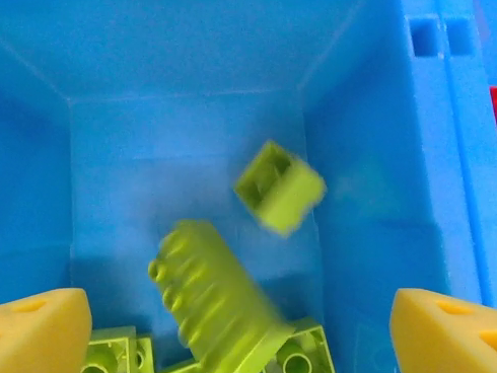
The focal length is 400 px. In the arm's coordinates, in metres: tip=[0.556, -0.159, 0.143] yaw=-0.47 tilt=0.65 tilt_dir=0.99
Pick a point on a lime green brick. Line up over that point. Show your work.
Lime green brick: at (280, 189)
Going straight down, the gripper lands at: (226, 284)
Gap right in the image ≈ 0.025 m
Gap up in the image ≈ 0.040 m
Image right, in the arm's axes = (cos(yaw), sin(yaw)) = (cos(-0.47), sin(-0.47)) = (0.892, -0.453)
Image up, in the arm's axes = (-sin(yaw), cos(yaw)) = (0.453, 0.892)
Move = gap right * image right + gap up * image up = 0.025 * (0.892, -0.453) + 0.040 * (0.453, 0.892) = (0.040, 0.024) m
New position = tip + move = (0.556, -0.159) + (0.040, 0.024) = (0.596, -0.135) m
Distance to move = sqrt(0.040^2 + 0.024^2) = 0.047 m
Already lined up (within 0.02 m)? 0.047 >= 0.02, so no
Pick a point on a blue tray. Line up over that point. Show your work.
Blue tray: at (101, 77)
Going straight down, the gripper lands at: (226, 284)
Gap right in the image ≈ -0.056 m
Gap up in the image ≈ 0.088 m
Image right, in the arm's axes = (cos(yaw), sin(yaw)) = (cos(-0.47), sin(-0.47)) = (0.892, -0.453)
Image up, in the arm's axes = (-sin(yaw), cos(yaw)) = (0.453, 0.892)
Move = gap right * image right + gap up * image up = -0.056 * (0.892, -0.453) + 0.088 * (0.453, 0.892) = (-0.010, 0.104) m
New position = tip + move = (0.556, -0.159) + (-0.010, 0.104) = (0.546, -0.055) m
Distance to move = sqrt((-0.010)^2 + 0.104^2) = 0.104 m
Already lined up (within 0.02 m)? 0.104 >= 0.02, so no
